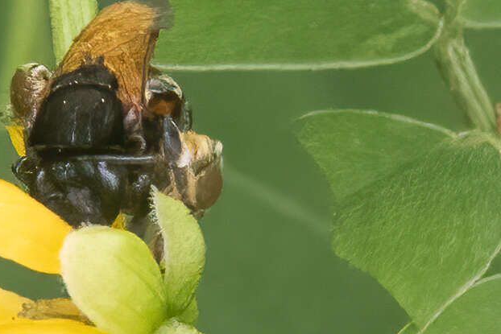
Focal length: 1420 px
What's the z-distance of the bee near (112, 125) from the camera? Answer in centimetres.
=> Approx. 8.4 centimetres
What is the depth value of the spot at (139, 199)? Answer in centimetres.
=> Approx. 8.5 centimetres
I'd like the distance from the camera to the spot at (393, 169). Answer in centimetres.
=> Approx. 9.2 centimetres
